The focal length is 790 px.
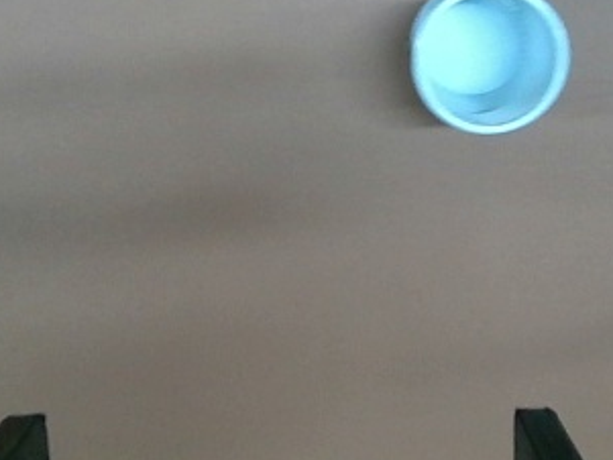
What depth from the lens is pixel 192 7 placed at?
55.0 cm

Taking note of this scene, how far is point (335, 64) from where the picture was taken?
1.829ft

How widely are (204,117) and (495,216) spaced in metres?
0.228

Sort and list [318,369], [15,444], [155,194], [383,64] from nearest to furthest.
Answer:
1. [15,444]
2. [383,64]
3. [155,194]
4. [318,369]

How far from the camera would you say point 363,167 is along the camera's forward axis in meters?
0.581

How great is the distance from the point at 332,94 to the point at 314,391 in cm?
23.9

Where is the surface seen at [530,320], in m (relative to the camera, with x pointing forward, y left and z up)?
(0.612, -0.172, -0.069)

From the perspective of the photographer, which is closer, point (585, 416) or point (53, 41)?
point (53, 41)

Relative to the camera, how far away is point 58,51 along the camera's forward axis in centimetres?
56.7

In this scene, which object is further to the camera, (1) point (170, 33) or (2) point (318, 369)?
(2) point (318, 369)

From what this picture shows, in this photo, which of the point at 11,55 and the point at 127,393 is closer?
the point at 11,55

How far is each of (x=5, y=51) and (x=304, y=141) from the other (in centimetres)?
22.8

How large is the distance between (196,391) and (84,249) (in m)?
0.145

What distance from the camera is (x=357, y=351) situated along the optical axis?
2.065ft

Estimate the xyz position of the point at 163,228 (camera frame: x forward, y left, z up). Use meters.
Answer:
(0.606, 0.108, 0.002)

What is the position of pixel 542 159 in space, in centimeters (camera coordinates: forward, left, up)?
(57.1, -17.3, 5.2)

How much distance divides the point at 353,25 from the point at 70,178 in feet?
0.790

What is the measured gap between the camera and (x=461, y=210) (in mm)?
587

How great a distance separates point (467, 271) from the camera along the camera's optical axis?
60.2cm

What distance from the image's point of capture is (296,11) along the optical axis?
547 mm

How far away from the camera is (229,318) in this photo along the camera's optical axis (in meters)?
0.627

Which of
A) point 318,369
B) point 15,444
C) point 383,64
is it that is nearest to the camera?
point 15,444

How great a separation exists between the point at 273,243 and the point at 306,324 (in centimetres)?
7.1
